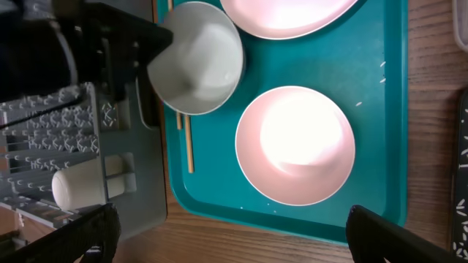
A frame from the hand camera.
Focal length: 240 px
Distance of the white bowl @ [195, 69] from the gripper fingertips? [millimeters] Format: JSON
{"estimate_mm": 265}
